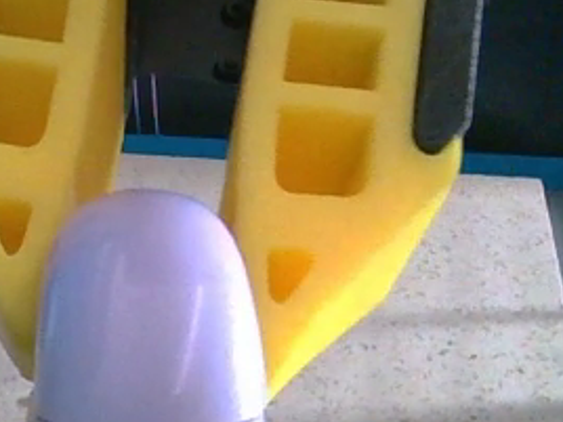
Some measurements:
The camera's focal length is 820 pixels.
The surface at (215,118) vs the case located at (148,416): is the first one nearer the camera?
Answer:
no
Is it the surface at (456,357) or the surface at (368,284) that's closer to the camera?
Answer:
the surface at (368,284)
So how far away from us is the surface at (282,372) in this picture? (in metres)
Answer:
0.091 m
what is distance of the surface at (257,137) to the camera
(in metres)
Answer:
0.092 m
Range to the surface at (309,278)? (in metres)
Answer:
0.091 m
